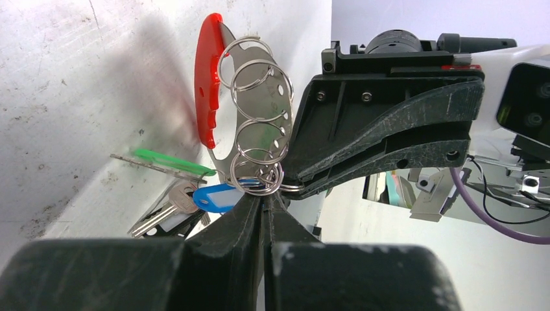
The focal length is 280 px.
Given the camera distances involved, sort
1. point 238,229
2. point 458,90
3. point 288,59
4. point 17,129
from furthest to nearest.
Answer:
point 288,59
point 458,90
point 17,129
point 238,229

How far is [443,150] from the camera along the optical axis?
173 millimetres

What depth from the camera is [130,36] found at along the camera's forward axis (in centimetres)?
15.1

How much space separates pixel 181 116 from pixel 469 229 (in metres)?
3.11

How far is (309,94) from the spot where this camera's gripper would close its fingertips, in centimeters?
7.2

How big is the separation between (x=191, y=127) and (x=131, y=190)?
6.8cm

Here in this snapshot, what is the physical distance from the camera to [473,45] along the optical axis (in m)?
0.22

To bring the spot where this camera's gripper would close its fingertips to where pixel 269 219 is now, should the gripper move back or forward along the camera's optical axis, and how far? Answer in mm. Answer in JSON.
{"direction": "back", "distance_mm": 55}

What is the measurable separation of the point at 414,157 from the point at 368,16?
619 millimetres

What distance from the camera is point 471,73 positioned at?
157mm

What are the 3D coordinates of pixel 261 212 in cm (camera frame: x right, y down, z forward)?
(-0.5, 2.2, 11.6)

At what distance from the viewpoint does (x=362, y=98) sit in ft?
0.58

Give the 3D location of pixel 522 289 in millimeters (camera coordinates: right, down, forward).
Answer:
(2028, 1067, 2263)

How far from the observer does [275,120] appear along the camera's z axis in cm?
14.1

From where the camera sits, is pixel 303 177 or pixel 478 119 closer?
pixel 303 177

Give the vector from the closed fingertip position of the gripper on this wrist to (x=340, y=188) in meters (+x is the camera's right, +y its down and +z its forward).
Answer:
(0.713, 0.300, 2.830)

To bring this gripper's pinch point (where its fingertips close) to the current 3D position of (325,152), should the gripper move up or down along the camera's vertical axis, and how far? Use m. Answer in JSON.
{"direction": "up", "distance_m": 0.020}

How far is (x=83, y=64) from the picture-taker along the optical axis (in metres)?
0.13

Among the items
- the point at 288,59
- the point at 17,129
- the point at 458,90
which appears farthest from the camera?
the point at 288,59

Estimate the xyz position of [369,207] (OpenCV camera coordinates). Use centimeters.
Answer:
(96.7, 48.4, 282.6)

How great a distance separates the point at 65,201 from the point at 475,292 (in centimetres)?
298.6

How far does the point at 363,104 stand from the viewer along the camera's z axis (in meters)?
0.18

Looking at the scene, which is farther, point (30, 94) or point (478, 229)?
point (478, 229)

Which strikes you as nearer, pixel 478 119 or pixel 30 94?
pixel 30 94

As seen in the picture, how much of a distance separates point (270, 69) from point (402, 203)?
10.085ft

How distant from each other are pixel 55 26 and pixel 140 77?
0.159 feet

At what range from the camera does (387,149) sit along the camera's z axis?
0.17 metres
